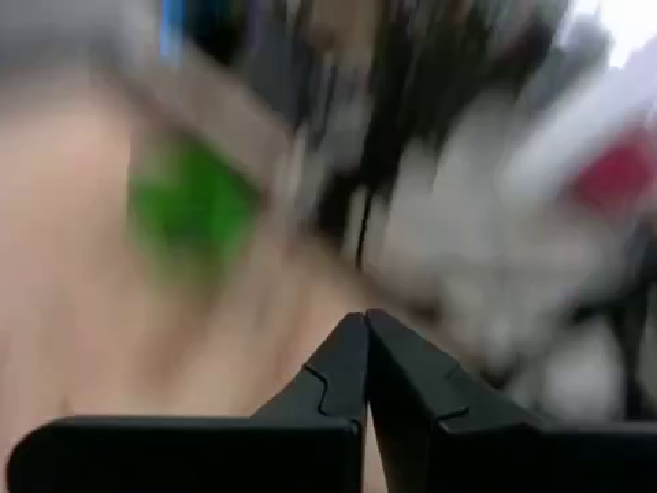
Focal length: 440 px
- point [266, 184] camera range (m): 0.63
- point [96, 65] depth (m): 0.56
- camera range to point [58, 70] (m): 0.51
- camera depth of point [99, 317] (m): 0.36
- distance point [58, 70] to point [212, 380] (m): 0.41
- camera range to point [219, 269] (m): 0.47
